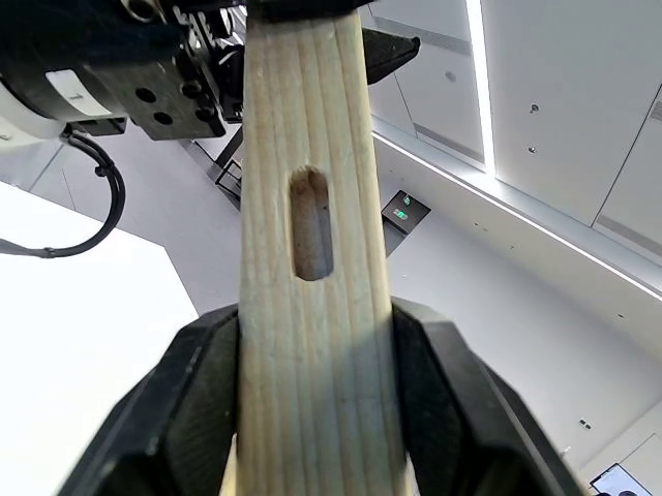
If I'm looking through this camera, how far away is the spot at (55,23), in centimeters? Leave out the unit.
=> 11.1
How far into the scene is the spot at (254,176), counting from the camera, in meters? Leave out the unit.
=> 0.092
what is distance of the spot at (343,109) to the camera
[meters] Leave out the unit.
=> 0.096
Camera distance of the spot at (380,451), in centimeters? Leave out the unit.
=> 7.3
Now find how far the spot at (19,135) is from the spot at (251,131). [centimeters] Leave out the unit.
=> 12.4
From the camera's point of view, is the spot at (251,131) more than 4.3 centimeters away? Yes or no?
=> yes
